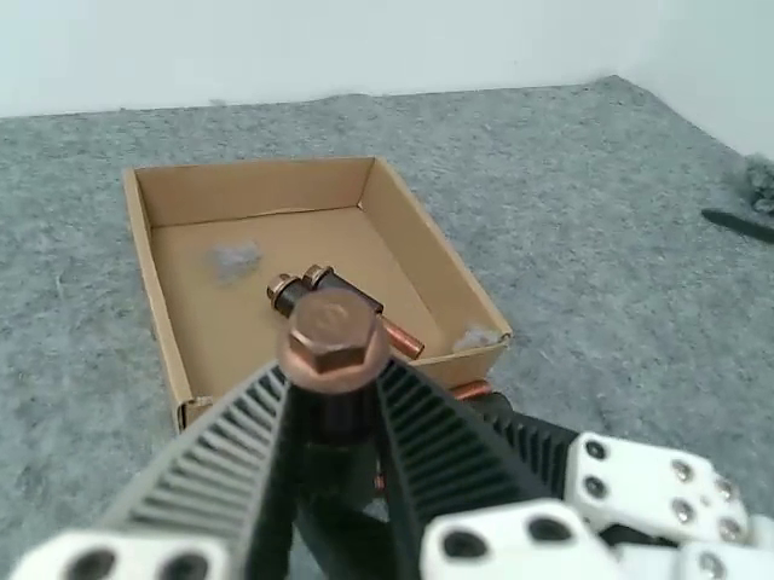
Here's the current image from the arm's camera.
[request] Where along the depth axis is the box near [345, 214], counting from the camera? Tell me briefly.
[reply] From the viewpoint of this photo, the box near [345, 214] is 35.6 cm away.
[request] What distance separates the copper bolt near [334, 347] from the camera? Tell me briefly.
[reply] In camera coordinates, the copper bolt near [334, 347] has a depth of 9.5 cm.
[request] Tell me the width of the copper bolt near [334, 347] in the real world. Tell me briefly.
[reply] The copper bolt near [334, 347] is approximately 1.9 cm in width.
